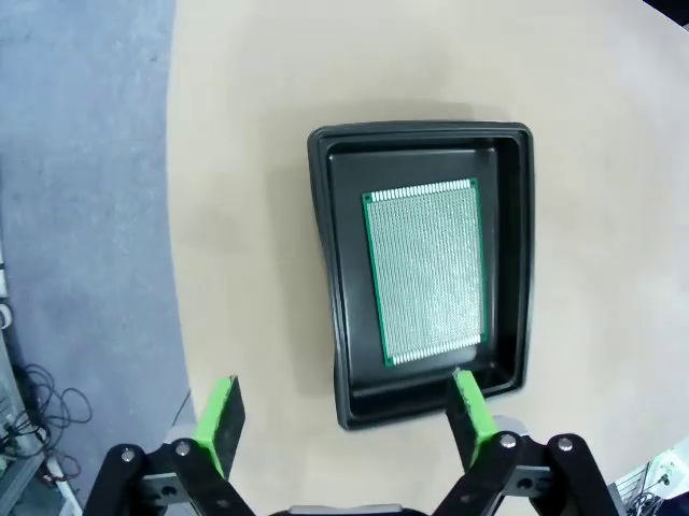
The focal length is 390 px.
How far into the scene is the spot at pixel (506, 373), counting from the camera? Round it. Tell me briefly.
I'd estimate 27 centimetres.
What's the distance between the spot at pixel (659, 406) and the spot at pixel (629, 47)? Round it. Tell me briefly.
I get 43 centimetres.
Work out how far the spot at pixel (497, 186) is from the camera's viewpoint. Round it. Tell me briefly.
25 centimetres or so.
